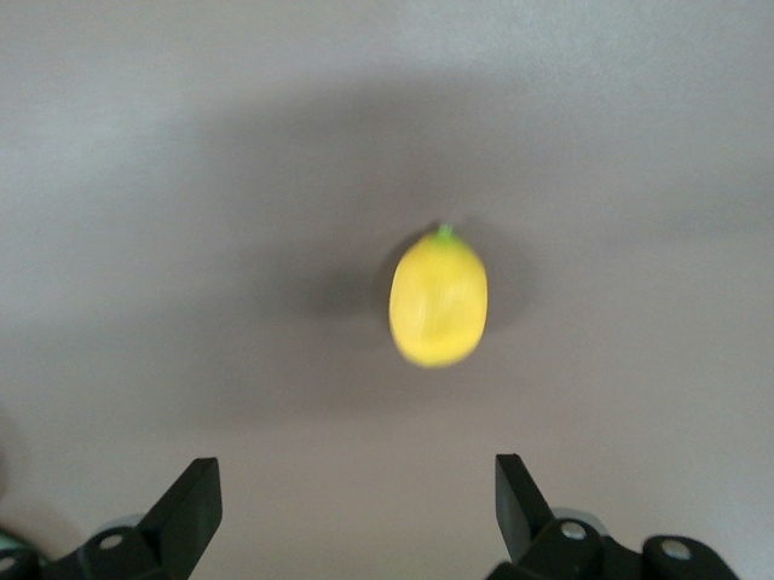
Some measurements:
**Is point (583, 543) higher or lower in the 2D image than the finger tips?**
lower

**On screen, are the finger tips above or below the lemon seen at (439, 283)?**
below

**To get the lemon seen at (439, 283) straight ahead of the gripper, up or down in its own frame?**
up

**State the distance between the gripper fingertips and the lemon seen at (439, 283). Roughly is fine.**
0.13 metres

